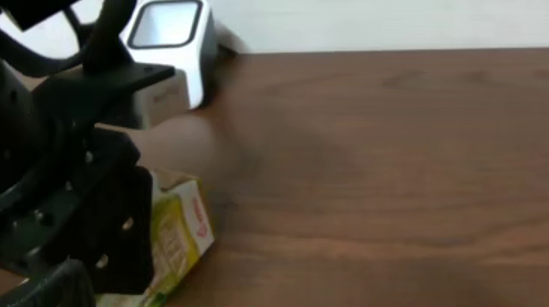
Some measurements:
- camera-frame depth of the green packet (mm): 302
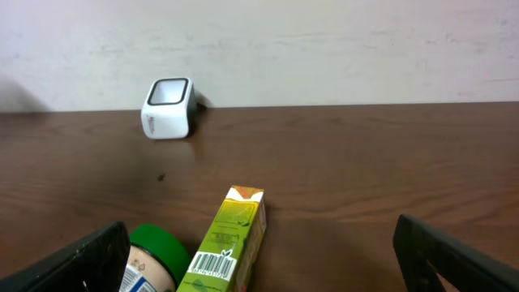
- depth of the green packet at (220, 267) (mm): 202
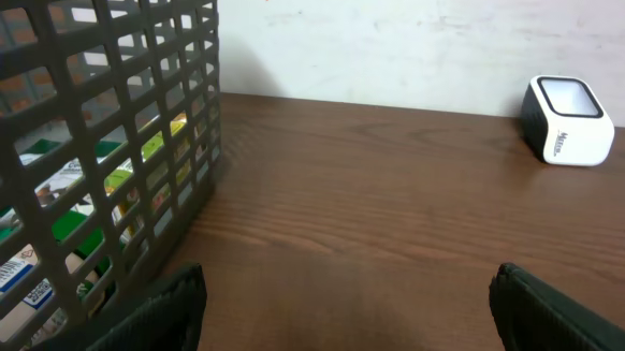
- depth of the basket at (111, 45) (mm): 179
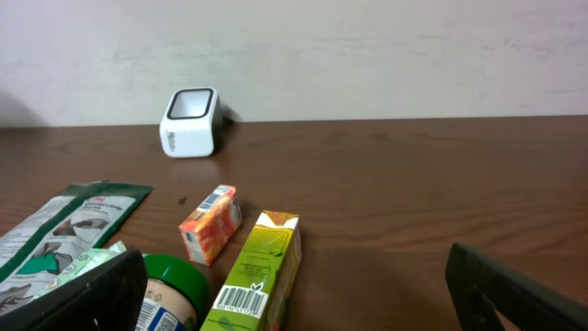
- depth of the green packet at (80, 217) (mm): 363
